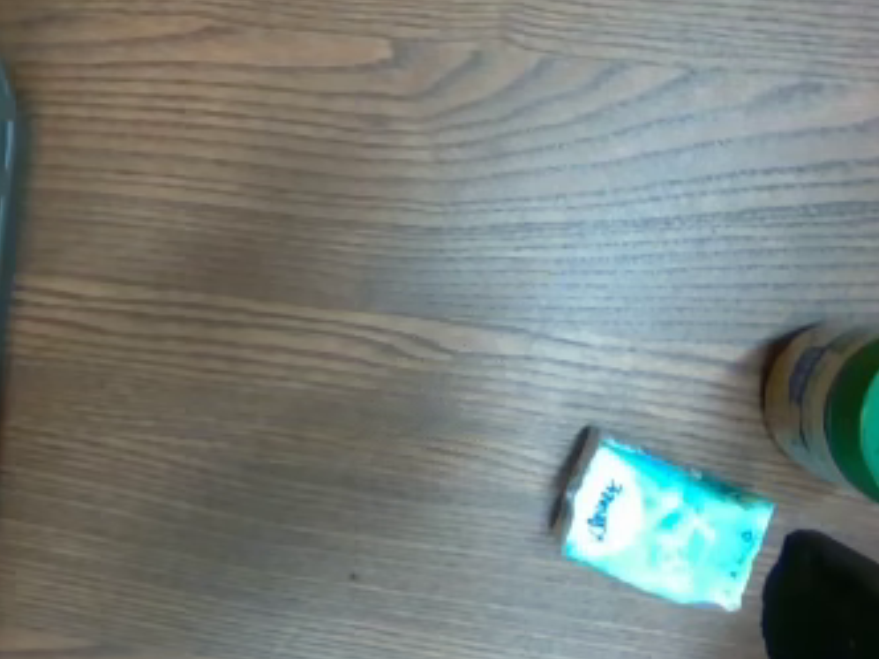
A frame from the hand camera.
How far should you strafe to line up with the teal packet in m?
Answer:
Roughly 0.120 metres right for the teal packet.
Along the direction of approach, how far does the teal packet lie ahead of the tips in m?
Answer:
Around 0.191 metres forward.
